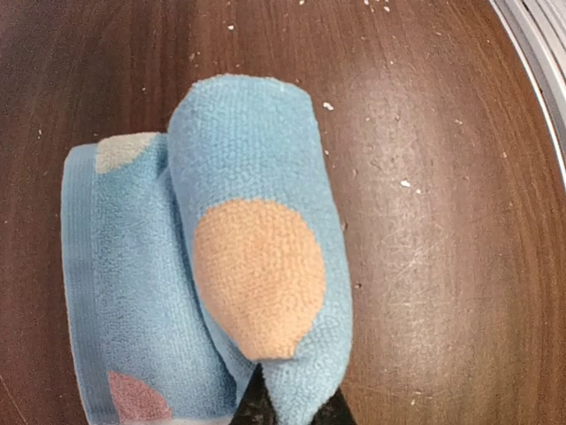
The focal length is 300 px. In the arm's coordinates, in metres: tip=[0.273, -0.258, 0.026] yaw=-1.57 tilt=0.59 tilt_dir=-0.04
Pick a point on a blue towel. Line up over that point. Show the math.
Blue towel: at (205, 267)
Spot straight below the gripper: (292, 358)
Offset right in the picture: about -0.024 m
Offset up in the picture: about 0.037 m
Picture right, in the arm's axes = (cos(yaw), sin(yaw)) = (cos(-1.57), sin(-1.57)) = (0.001, -1.000)
Picture up, in the arm's axes = (-sin(yaw), cos(yaw)) = (1.000, 0.001)
Move = offset right * picture right + offset up * picture up = -0.024 * (0.001, -1.000) + 0.037 * (1.000, 0.001) = (0.037, 0.024) m
New position = tip + move = (0.273, -0.258) + (0.037, 0.024) = (0.310, -0.234) m
Length of the move = sqrt(0.037^2 + 0.024^2) = 0.044 m
Lined up before the move (within 0.02 m)? 0.044 >= 0.02, so no
